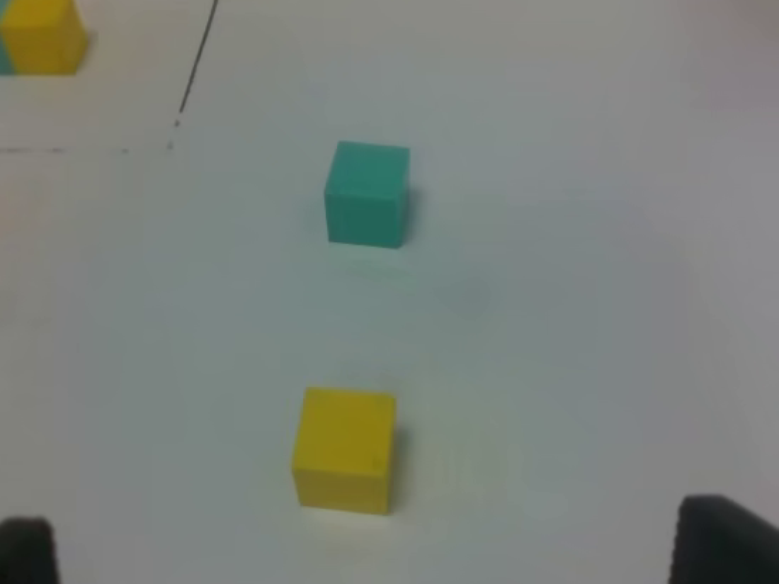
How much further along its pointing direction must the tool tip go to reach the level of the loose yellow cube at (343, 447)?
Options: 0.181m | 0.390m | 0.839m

0.181m

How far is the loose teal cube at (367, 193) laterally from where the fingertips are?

0.018m to the right.

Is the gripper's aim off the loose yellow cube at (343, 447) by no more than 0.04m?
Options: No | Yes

No

